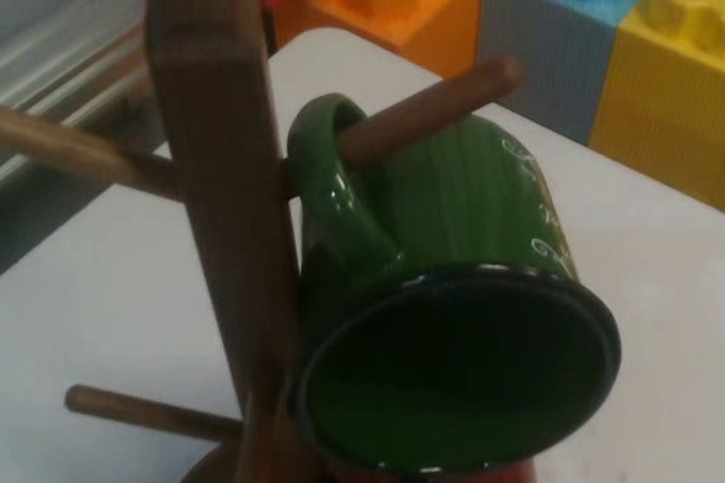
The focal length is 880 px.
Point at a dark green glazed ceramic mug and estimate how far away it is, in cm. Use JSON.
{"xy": [460, 351], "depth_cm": 29.5}
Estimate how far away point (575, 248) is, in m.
0.574
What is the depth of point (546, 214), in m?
0.249
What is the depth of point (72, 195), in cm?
75.2
